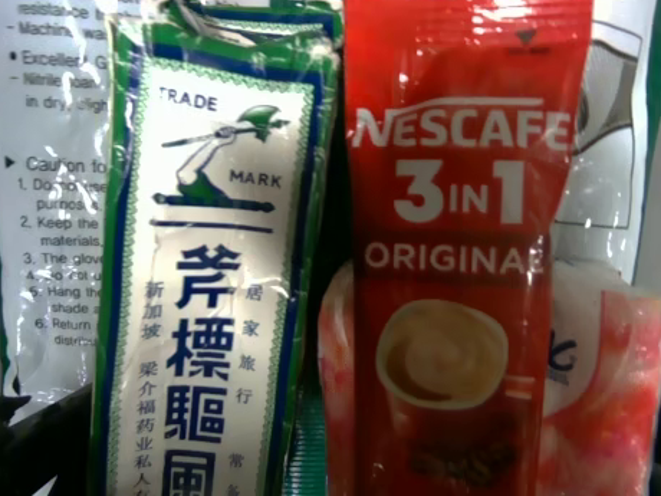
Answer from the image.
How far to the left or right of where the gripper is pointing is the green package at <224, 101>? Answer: left by 1.9 centimetres
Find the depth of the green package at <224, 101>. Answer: 6.2 centimetres
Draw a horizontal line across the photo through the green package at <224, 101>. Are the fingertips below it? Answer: yes
